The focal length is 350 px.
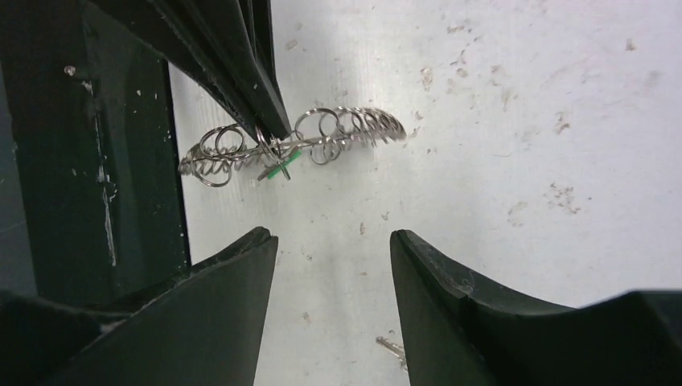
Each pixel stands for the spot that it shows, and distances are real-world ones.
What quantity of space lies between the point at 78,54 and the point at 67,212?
5.38 inches

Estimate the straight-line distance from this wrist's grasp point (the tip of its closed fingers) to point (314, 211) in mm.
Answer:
168

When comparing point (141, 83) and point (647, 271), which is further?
point (647, 271)

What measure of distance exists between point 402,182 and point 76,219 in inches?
11.44

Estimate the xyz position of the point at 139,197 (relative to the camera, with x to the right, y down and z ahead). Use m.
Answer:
(-0.176, 0.004, 0.306)

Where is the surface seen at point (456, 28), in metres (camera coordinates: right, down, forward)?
(0.105, -0.146, 0.310)

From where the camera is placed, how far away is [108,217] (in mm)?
305

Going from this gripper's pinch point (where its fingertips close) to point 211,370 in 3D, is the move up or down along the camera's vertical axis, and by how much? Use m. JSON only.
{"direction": "down", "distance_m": 0.022}

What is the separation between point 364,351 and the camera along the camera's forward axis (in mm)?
327

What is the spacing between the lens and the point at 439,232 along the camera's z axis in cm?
32.3

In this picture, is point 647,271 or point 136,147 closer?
point 136,147

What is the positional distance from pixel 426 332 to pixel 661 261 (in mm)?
381

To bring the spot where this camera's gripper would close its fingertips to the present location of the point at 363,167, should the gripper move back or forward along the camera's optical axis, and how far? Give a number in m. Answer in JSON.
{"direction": "forward", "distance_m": 0.166}

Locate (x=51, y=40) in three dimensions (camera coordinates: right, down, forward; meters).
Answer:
(-0.242, -0.128, 0.291)

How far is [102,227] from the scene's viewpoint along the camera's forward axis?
306 mm

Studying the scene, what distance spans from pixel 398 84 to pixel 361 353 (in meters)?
0.25

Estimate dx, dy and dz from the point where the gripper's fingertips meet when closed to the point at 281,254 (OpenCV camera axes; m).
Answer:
(-0.049, 0.038, 0.168)

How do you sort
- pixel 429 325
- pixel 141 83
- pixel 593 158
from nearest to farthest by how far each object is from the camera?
pixel 429 325 < pixel 141 83 < pixel 593 158

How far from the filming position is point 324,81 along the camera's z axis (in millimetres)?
308

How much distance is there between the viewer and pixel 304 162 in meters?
0.31

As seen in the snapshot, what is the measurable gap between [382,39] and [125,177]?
0.26 m

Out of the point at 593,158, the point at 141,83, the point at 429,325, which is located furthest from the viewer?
the point at 593,158

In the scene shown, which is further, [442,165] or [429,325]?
[442,165]

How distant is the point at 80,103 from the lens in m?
0.30

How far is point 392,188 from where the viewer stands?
31.8 cm

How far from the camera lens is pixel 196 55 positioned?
0.405ft

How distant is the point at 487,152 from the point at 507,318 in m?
0.30
